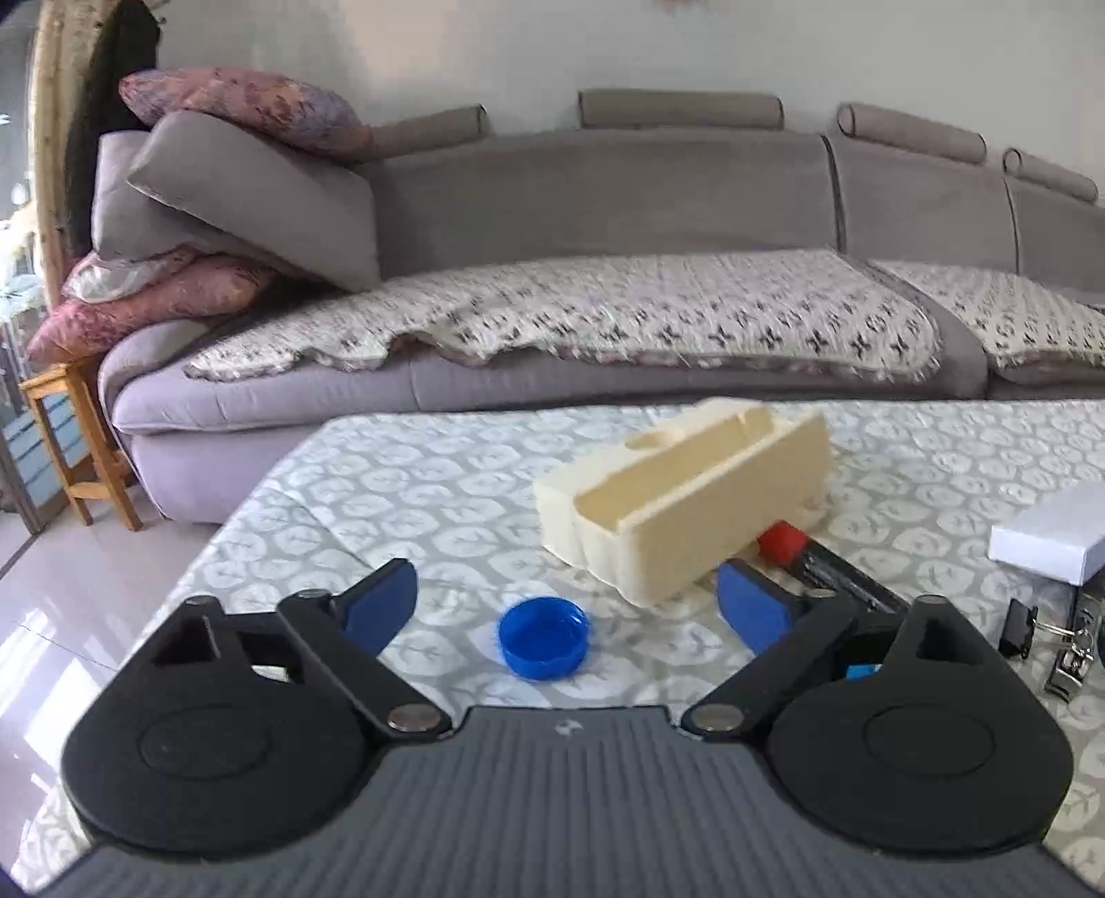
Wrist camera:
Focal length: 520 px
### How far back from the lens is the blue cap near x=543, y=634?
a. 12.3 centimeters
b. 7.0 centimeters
a

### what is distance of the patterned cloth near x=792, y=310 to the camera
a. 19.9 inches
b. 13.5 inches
a

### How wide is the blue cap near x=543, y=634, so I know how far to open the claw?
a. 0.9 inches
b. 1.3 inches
a

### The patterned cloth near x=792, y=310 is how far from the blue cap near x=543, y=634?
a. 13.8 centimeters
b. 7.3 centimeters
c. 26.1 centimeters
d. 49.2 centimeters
d

